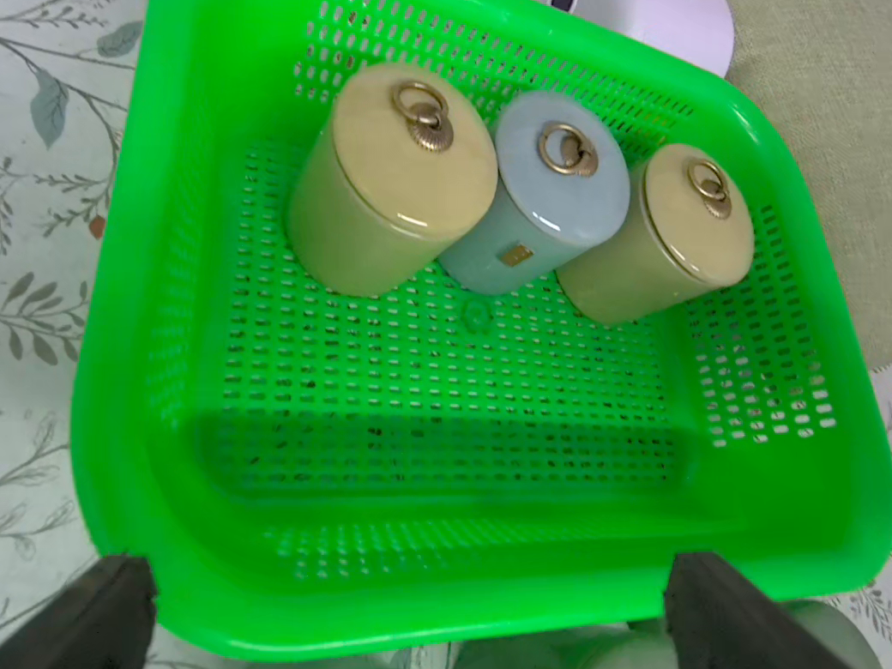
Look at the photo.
Prompt: If this photo were printed on clear film and viewed from the back, would the blue-grey lid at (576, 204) be on the right or left of the tea canister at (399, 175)?
Response: Left.

Prompt: Sliding the blue-grey lid toward the tea canister? Push it right or left, as the camera sees it?
Response: Left.

